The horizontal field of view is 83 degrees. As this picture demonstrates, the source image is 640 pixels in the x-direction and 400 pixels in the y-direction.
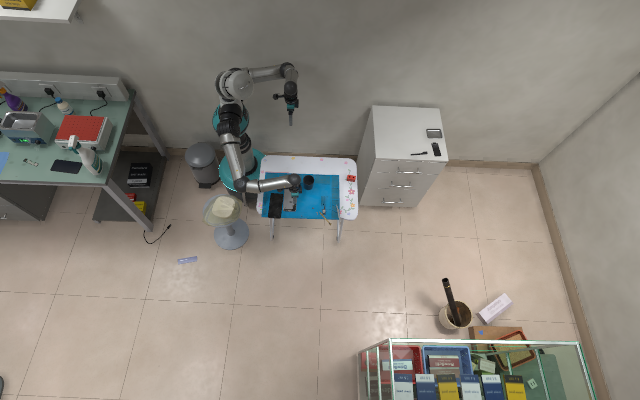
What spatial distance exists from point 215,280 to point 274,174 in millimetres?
920

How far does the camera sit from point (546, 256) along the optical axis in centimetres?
277.0

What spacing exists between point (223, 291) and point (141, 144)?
1359 millimetres

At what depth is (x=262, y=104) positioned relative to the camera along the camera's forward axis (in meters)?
2.429

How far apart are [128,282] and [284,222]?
1162 mm

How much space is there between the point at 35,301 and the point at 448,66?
3.052 m

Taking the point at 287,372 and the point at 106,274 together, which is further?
the point at 106,274

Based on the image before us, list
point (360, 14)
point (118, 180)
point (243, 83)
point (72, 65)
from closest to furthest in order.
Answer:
point (243, 83)
point (360, 14)
point (72, 65)
point (118, 180)

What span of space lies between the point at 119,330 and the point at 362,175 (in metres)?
1.964

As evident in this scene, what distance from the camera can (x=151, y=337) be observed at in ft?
7.705

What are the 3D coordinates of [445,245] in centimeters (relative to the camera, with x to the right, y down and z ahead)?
(96.4, 35.0, 276.1)

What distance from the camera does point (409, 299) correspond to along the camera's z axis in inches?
100.77

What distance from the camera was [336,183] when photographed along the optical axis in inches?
86.76

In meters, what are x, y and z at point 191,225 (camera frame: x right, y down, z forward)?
(-0.969, 0.192, 2.710)

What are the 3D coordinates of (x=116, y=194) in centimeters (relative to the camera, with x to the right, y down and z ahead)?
(-120.7, -3.3, 213.2)

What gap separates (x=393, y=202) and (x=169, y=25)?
1818 mm

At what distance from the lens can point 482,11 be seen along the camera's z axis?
5.917 feet

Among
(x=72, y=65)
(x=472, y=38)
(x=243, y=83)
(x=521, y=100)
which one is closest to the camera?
(x=243, y=83)

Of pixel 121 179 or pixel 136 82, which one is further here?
pixel 121 179

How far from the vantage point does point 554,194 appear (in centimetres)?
283.4

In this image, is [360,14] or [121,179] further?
[121,179]

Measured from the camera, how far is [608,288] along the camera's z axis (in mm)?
2309

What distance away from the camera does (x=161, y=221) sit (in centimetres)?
271.0
